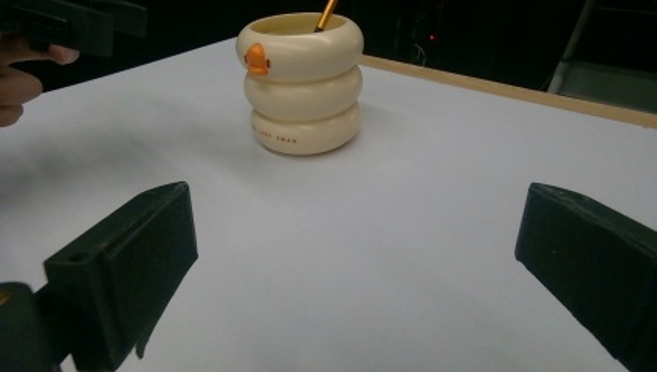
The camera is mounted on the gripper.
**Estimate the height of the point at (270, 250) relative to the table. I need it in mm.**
0 millimeters.

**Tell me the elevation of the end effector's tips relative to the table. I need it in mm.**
86 millimeters.

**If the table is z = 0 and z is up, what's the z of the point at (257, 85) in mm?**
61 millimeters.

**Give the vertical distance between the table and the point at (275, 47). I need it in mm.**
93 millimeters.

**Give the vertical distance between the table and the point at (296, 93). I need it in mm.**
60 millimeters.

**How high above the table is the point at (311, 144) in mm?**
16 millimeters.

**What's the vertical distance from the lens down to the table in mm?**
160 millimeters.

